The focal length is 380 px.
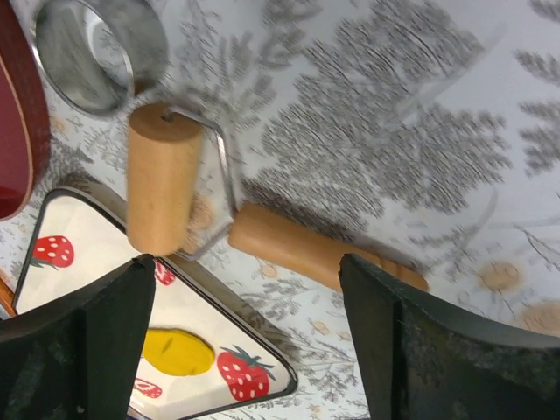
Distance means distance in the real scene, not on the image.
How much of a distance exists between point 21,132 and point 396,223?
0.276 m

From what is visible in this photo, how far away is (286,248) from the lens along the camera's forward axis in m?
0.215

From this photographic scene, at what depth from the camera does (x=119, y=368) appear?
104 millimetres

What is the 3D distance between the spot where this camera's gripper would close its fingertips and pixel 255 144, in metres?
0.085

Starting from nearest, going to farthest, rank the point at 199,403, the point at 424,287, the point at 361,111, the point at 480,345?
the point at 480,345
the point at 361,111
the point at 424,287
the point at 199,403

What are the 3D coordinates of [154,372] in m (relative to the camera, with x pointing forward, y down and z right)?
(0.451, 0.200, -0.155)

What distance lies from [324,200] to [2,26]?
210 mm

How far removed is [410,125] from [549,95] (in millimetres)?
51

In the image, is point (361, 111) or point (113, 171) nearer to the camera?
point (361, 111)

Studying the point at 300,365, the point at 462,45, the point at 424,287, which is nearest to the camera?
the point at 462,45

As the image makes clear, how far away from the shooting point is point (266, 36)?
0.175 m

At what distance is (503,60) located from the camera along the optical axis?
0.151m

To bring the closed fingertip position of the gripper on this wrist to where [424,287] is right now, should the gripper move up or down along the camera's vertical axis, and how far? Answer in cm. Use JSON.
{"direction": "down", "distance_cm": 2.4}

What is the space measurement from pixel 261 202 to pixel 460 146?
0.113 meters

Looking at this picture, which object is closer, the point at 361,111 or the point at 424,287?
the point at 361,111

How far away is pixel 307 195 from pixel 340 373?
6.85 inches

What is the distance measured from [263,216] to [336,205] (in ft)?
0.136

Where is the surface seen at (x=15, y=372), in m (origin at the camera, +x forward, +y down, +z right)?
(0.057, 0.026, -0.043)

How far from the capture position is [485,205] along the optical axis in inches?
7.37

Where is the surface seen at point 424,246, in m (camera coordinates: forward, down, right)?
(0.213, 0.020, 0.079)

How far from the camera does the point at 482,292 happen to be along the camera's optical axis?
0.218m

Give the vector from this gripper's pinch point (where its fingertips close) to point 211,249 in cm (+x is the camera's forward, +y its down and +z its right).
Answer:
(13.1, 1.0, -3.8)

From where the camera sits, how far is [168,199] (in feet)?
0.697

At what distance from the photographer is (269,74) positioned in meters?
0.186

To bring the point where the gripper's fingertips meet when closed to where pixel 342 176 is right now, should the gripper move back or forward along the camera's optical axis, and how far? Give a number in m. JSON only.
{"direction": "forward", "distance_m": 0.056}

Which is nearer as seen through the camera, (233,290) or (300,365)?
(233,290)

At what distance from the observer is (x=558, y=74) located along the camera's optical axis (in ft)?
0.488
